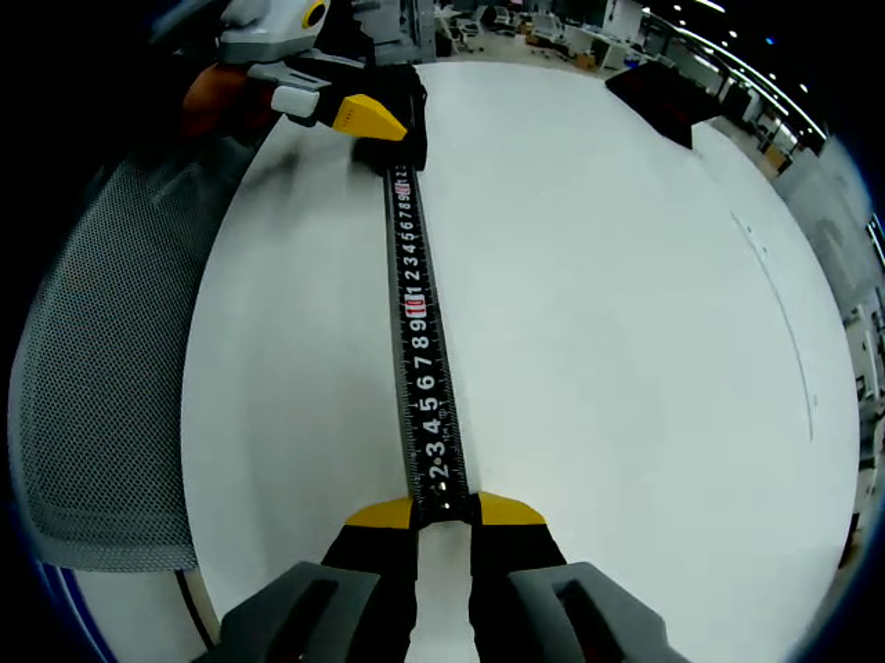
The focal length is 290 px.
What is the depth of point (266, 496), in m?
0.126
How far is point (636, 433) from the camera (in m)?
0.131
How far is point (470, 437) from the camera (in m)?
0.135
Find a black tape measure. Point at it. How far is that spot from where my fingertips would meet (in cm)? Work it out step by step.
Where the fingertips would meet: pixel (454, 484), depth ~ 12.5 cm
Black tape measure: pixel (429, 415), depth ~ 11.8 cm
Ahead = object depth - fingertip depth = 11.8 - 12.5 = -0.7 cm
Right of the fingertips ~ -1.1 cm
Down from the fingertips ~ -3.5 cm
Straight-line distance = sqrt(ahead**2 + right**2 + down**2) = sqrt((-0.7)**2 + (-1.1)**2 + (-3.5)**2) = 3.7 cm
